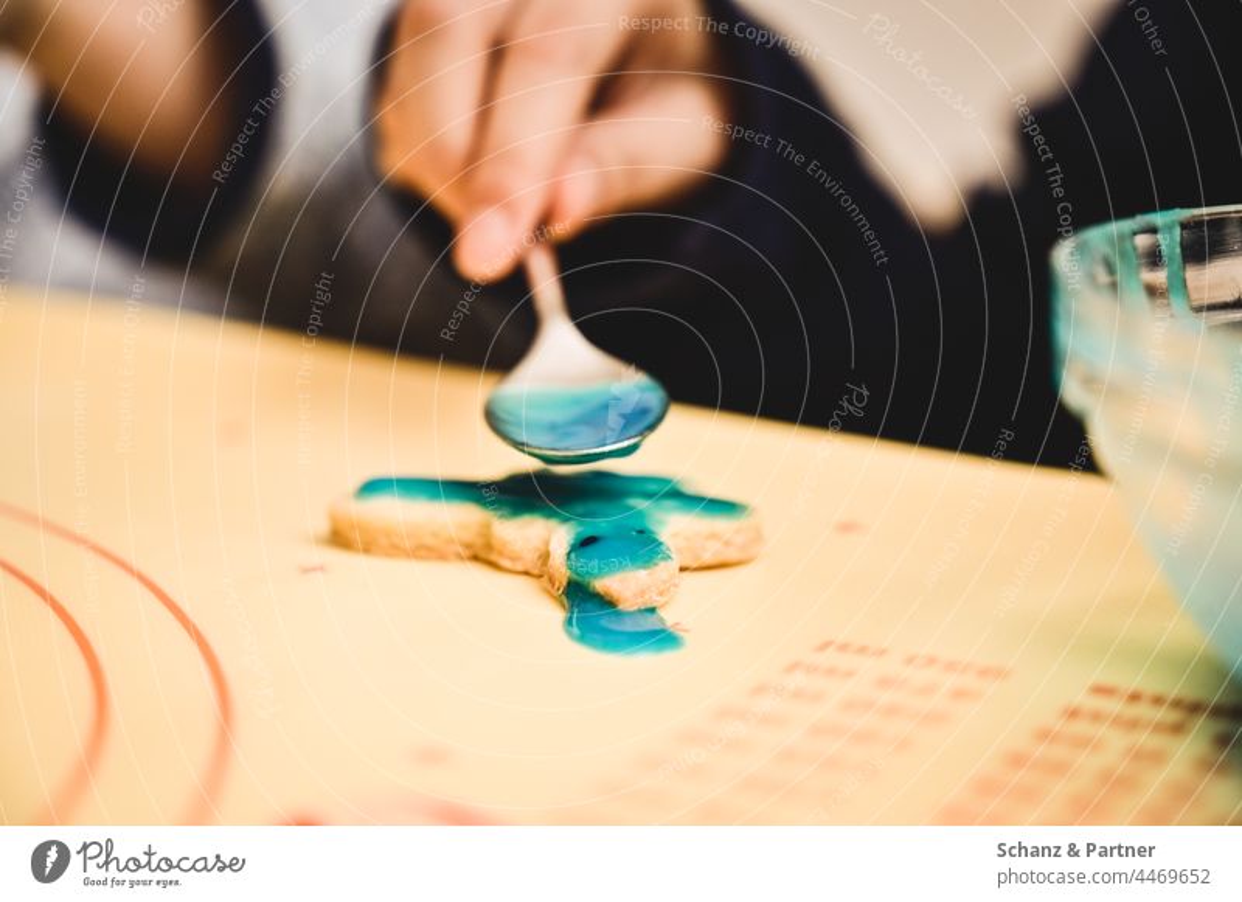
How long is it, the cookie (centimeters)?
7.4

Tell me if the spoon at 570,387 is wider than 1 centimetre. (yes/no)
yes

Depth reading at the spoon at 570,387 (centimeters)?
30.0

